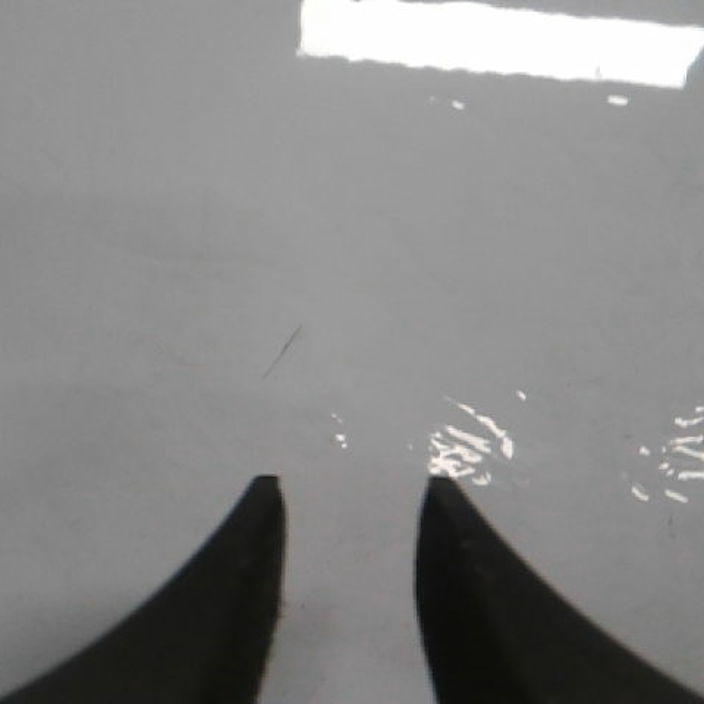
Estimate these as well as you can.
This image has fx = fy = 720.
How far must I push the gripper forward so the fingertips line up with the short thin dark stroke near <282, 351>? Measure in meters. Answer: Approx. 0.084 meters
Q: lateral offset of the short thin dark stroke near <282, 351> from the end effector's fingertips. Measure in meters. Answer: Left by 0.018 meters
